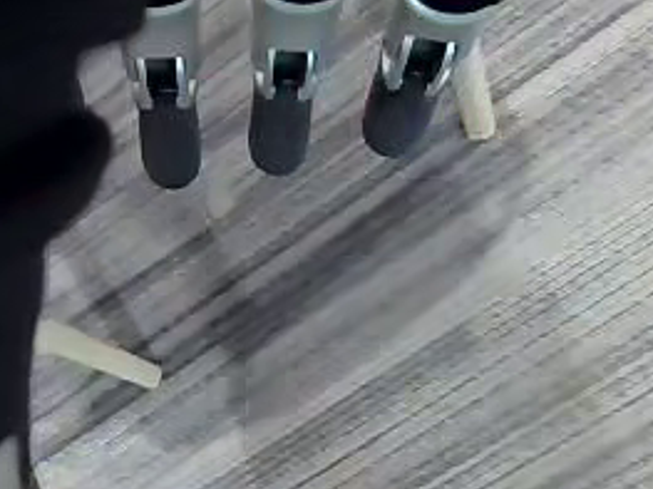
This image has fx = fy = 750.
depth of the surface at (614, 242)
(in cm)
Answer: 56.3 centimetres
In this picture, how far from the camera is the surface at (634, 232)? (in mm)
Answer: 561 millimetres
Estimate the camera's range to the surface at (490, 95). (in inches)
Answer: 24.1 inches
